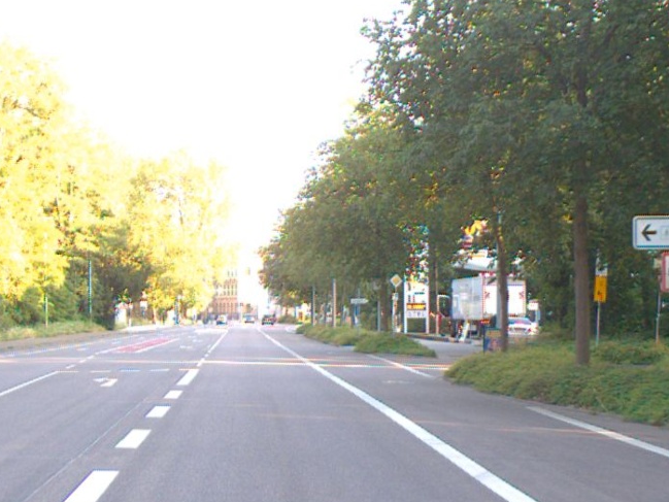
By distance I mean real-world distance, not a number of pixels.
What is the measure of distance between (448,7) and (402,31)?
97 centimetres

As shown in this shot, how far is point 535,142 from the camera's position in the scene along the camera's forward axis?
29.5 metres

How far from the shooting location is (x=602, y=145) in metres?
28.7

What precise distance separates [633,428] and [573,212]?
29.7 ft

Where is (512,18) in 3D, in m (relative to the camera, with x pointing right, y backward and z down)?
(3.18, -30.11, -3.98)

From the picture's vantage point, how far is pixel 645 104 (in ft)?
113

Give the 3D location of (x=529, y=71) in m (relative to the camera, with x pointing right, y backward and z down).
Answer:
(3.93, -34.02, -3.45)

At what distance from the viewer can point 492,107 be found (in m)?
28.9

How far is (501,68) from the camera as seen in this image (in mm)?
29939

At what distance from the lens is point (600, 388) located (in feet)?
95.1

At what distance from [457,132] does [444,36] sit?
181 cm

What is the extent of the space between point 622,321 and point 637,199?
156 ft

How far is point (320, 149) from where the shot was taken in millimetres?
73868

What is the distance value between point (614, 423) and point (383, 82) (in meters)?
9.42

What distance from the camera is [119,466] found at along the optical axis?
55.7 ft

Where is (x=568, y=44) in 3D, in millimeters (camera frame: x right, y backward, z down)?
(4113, -29662, -3451)

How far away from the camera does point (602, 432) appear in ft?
78.1
